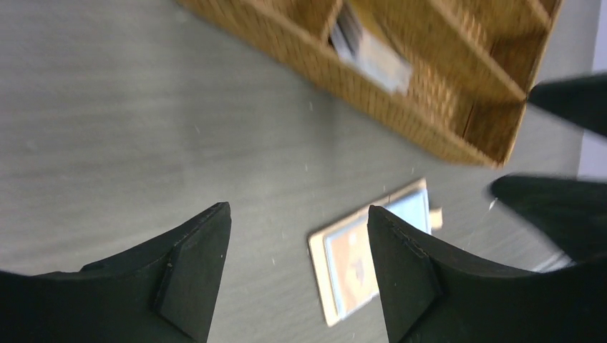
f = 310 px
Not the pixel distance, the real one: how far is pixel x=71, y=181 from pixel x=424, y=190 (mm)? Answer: Just about 327 mm.
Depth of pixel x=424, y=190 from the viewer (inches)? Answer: Roughly 14.0 in.
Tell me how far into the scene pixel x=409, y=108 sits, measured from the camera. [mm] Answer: Estimated at 248 mm.
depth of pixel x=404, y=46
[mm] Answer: Approximately 298 mm.
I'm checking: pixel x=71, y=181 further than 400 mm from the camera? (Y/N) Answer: N
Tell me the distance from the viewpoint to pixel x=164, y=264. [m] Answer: Depth: 0.080 m.
